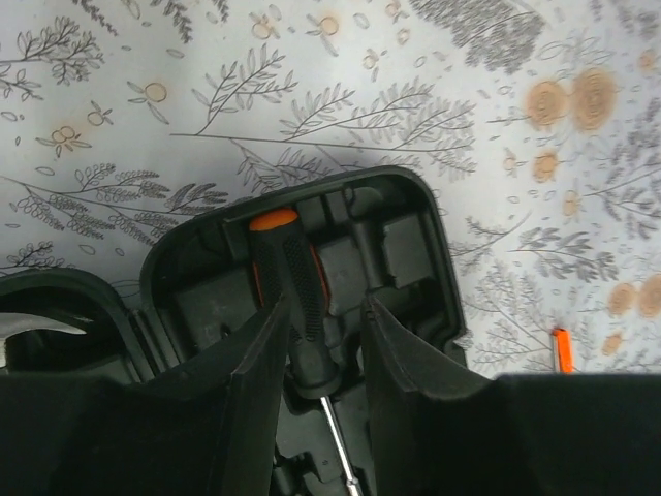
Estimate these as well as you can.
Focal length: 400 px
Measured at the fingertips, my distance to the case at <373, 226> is 2.8 inches.
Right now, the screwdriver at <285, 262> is 1.5 inches from the gripper tips.
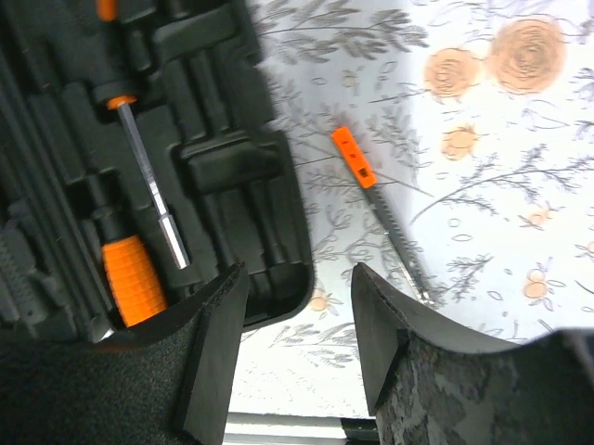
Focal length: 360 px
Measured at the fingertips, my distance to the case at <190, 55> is 5.2 inches.
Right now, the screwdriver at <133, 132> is 5.1 inches from the gripper tips.
